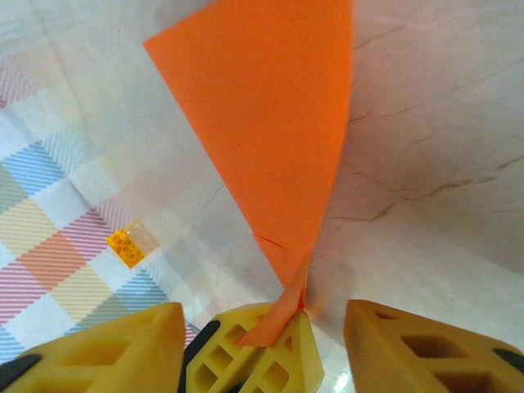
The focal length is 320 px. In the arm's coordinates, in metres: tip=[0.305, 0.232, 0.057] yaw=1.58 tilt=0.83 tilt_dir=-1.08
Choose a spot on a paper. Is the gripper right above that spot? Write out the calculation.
Paper: pixel (255, 71)
Going straight down, the gripper lands at: (351, 226)
Gap right in the image ≈ -0.040 m
Gap up in the image ≈ 0.047 m
Image right, in the arm's axes = (cos(yaw), sin(yaw)) = (cos(1.58), sin(1.58)) = (-0.009, 1.000)
Image up, in the arm's axes = (-sin(yaw), cos(yaw)) = (-1.000, -0.009)
Move = gap right × image right + gap up × image up = -0.040 × (-0.009, 1.000) + 0.047 × (-1.000, -0.009) = (-0.047, -0.040) m
New position = tip + move = (0.305, 0.232) + (-0.047, -0.040) = (0.258, 0.192) m
Distance to move = √((-0.047)² + (-0.040)²) = 0.062 m
Lined up (within 0.02 m)? 0.062 ≥ 0.02, so no
